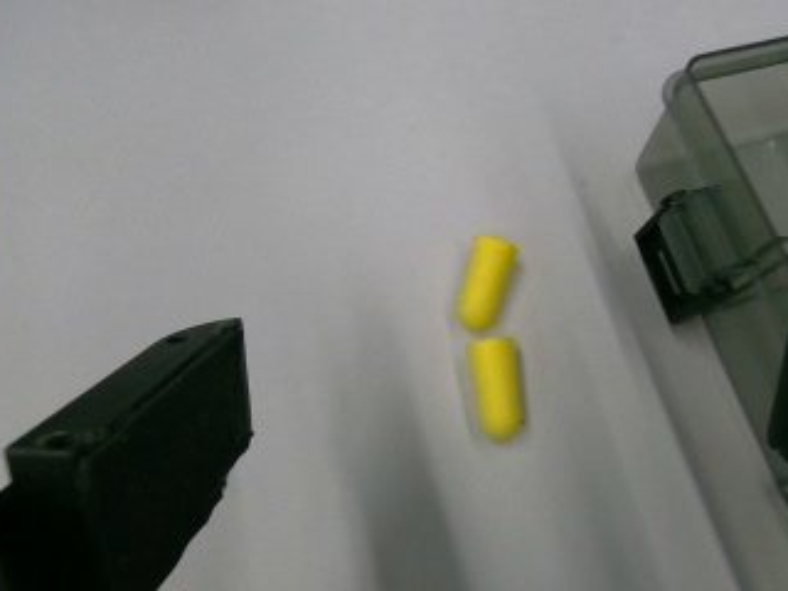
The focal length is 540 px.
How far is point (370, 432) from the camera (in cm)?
13.7
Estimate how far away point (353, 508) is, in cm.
13.1
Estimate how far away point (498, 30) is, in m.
0.18
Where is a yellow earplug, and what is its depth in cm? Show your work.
Pixel: (493, 252)
Edge pixels: (475, 327), (496, 236)
Span in pixels = sqrt((496 - 475)^2 + (327 - 236)^2) = 93 px
True span: about 2.5 cm
Distance from the camera = focal length * true span / span in pixels = 540 * 2.5 / 93 = 14.5 cm
